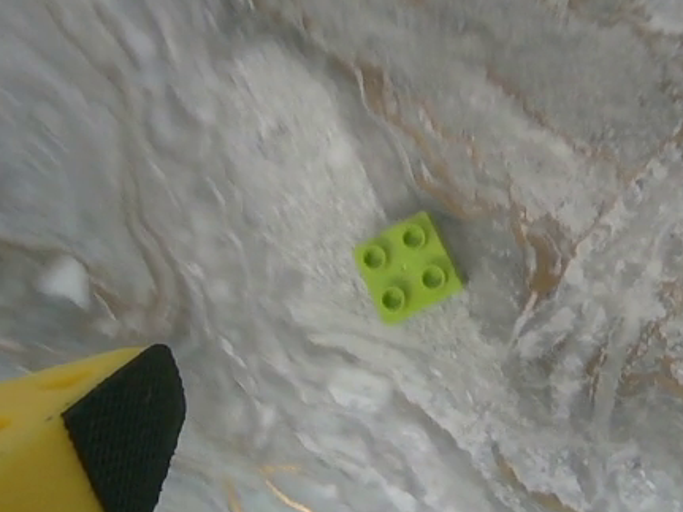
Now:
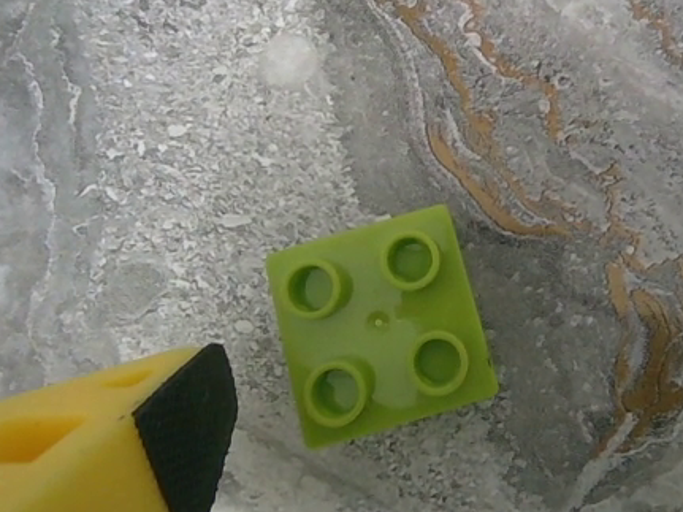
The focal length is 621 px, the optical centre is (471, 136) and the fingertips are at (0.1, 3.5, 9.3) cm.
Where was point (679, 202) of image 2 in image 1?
[542, 186]
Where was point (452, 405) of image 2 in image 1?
[443, 297]
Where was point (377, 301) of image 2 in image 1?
[402, 258]
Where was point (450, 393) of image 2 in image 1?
[439, 290]
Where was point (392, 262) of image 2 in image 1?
[405, 241]
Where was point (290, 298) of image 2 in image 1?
[365, 265]
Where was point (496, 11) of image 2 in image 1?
[437, 107]
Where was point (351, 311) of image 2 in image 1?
[392, 265]
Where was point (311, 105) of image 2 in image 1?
[355, 174]
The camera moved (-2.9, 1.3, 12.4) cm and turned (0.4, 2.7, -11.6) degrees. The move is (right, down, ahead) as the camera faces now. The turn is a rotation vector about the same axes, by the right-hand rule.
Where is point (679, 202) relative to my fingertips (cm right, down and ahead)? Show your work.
Match in image 1: (542, 186)
Lens distortion: small
Without the rotation = (542, 186) rotated by (-0.4, -2.7, 11.6) degrees = (501, 200)
Shift in x = 501 − 679 = -178 px
Pixels from centre = 501 − 471 = 30 px
Depth = (focal length × move right − pixels from centre × move ahead) ÷ shift = (621 × (-2.9) − 30 × 12.4) ÷ (-178) = (-1800.9 − 372) ÷ (-178) = -2172.9 ÷ (-178) = 12.2 cm
Right of the camera = (x − centre x) × depth ÷ focal length = (679 − 471) × 12.2 ÷ 621 = 4.1 cm
Down from the camera = (y − centre y) × depth ÷ focal length = (202 − 136) × 12.2 ÷ 621 = 1.3 cm
From the fingertips = (right, down, depth) − fingertips = (4.1, 1.3, 12.2) − (0.1, 3.5, 9.3) = (4.0, -2.2, 2.9) cm
Between the fingers? no
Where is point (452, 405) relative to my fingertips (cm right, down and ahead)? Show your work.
Match in image 1: (443, 297)
Lens distortion: small
Without the rotation = (443, 297) rotated by (-0.4, -2.7, 11.6) degrees = (381, 290)
Shift in y = 290 − 405 = -115 px
Pixels from centre = 290 − 136 = 154 px
Depth = (focal length × move down − pixels from centre × move ahead) ÷ shift = (621 × 1.3 − 154 × 12.4) ÷ (-115) = (807.3 − 1909.6) ÷ (-115) = -1102.3 ÷ (-115) = 9.6 cm
Right of the camera = (x − centre x) × depth ÷ focal length = (452 − 471) × 9.6 ÷ 621 = -0.3 cm
Down from the camera = (y − centre y) × depth ÷ focal length = (405 − 136) × 9.6 ÷ 621 = 4.2 cm
From the fingertips = (right, down, depth) − fingertips = (-0.3, 4.2, 9.6) − (0.1, 3.5, 9.3) = (-0.4, 0.7, 0.3) cm
Between the fingers? yes
